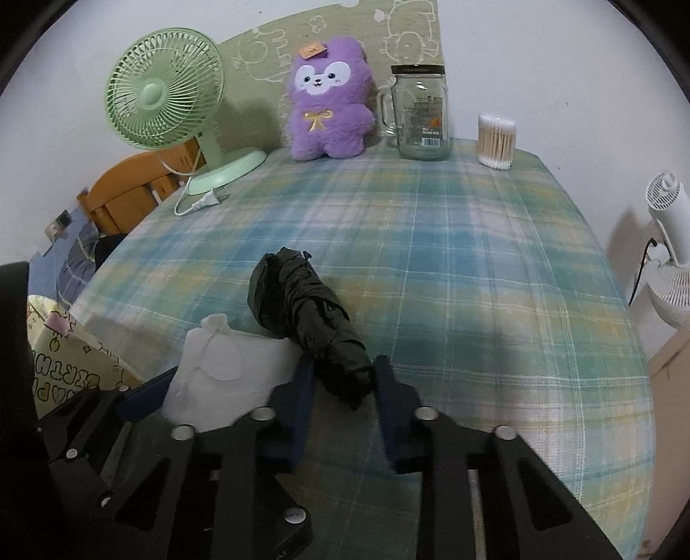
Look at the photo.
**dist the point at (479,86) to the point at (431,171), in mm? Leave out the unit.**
218

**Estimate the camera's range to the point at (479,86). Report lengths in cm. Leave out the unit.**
29.0

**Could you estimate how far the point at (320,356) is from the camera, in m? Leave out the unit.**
0.112

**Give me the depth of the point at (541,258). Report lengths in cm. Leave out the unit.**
17.4

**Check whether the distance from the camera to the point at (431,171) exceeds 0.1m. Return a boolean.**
true

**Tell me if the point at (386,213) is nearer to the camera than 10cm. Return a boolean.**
false

